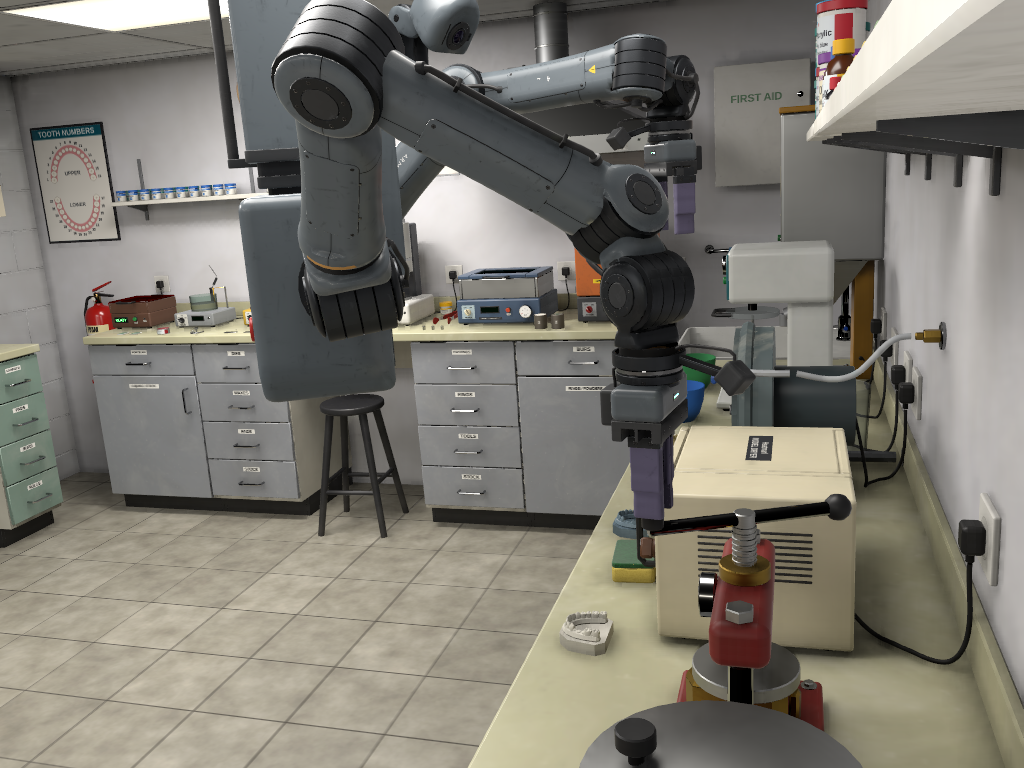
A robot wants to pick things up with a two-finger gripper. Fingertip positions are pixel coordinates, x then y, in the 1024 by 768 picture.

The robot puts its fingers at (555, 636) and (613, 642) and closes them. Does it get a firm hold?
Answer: Yes

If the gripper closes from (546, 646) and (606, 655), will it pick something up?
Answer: No

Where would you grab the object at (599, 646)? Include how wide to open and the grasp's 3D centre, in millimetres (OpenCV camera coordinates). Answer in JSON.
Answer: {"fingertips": [[552, 637], [619, 635]], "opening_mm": 90, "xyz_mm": [99, 339, 1253]}

